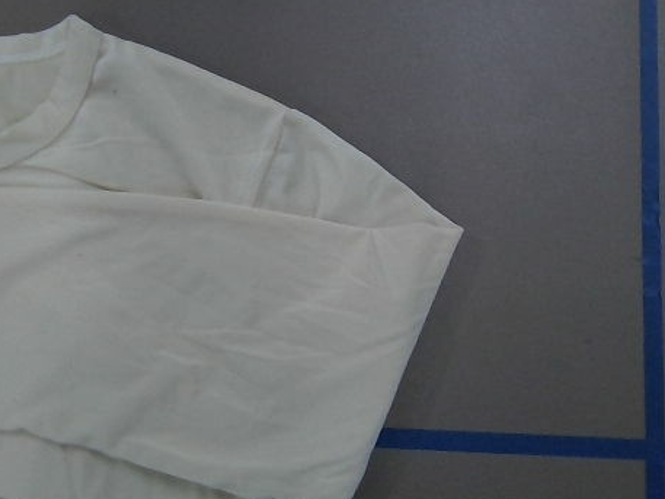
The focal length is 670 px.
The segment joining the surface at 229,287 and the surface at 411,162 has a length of 11.6 centimetres.
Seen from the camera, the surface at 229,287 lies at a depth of 34.7 centimetres.
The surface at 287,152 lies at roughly 35.7 centimetres from the camera.
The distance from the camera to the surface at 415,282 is 33.4 centimetres.
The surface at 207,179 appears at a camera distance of 35.7 centimetres.
